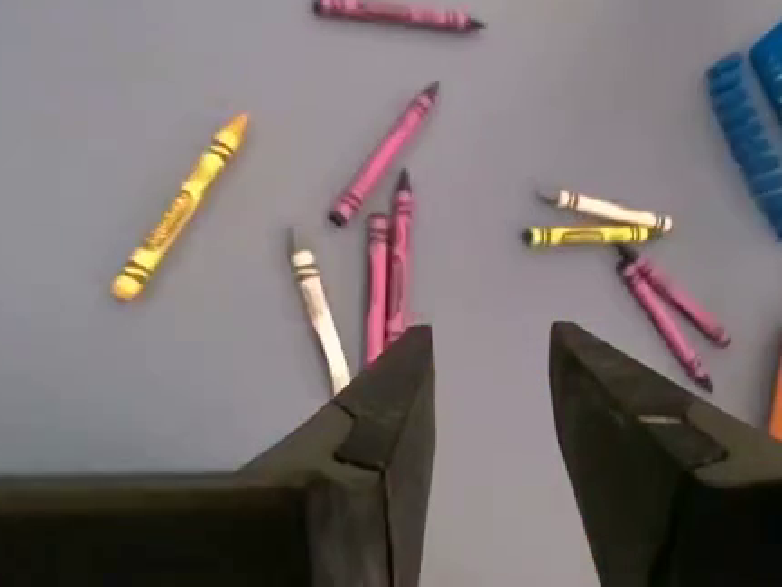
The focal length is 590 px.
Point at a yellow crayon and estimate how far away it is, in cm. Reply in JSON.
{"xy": [143, 260], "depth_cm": 22.7}
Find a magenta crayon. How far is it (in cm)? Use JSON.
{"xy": [349, 201], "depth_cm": 26.5}
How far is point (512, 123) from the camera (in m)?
0.317
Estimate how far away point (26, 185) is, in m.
0.223
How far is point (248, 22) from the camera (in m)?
0.269
